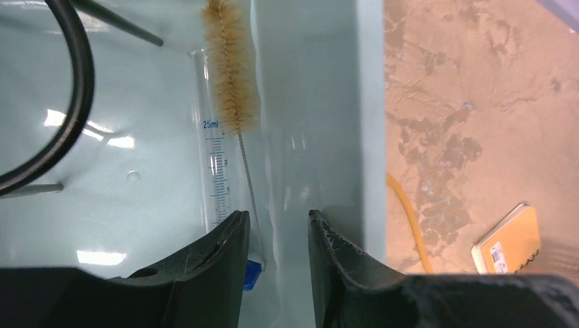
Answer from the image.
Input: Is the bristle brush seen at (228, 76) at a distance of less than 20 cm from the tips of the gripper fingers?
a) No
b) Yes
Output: b
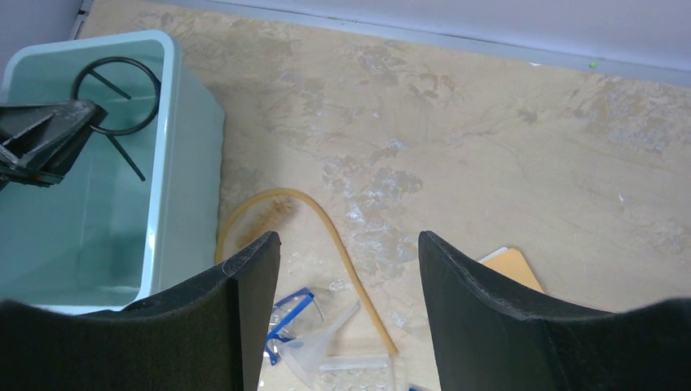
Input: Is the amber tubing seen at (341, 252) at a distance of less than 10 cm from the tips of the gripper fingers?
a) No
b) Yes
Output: a
